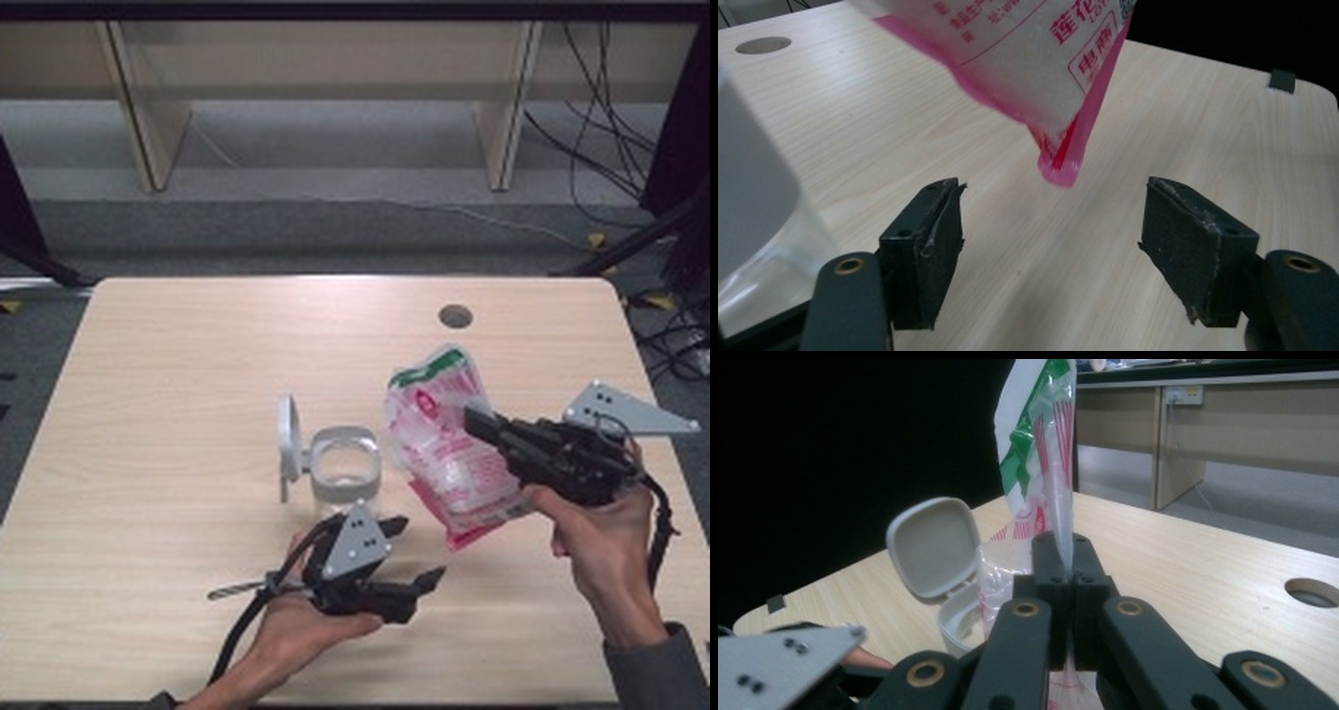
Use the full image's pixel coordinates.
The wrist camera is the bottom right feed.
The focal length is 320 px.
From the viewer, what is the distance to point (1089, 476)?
2474 mm

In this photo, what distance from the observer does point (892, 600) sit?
439 millimetres

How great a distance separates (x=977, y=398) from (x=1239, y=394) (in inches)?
43.15

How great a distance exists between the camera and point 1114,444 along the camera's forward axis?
1.896 m

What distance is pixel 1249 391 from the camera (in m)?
1.281

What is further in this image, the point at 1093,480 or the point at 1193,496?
the point at 1093,480

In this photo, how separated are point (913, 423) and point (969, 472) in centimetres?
23.0

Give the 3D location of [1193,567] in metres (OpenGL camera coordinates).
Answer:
(0.213, -0.041, -0.407)

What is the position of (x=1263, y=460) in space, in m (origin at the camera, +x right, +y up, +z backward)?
(1.020, 0.325, -1.360)

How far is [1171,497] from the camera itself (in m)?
1.908

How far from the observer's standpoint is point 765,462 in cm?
71.9

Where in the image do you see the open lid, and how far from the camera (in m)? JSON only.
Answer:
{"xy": [934, 546], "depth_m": 0.258}

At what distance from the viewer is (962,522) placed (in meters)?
0.270

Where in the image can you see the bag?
(1040, 440)

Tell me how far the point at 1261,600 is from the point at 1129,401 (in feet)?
5.192

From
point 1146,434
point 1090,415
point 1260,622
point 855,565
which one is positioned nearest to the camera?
point 1260,622

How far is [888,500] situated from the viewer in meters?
0.922

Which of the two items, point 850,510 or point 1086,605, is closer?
point 1086,605

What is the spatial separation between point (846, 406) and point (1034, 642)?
3.039ft
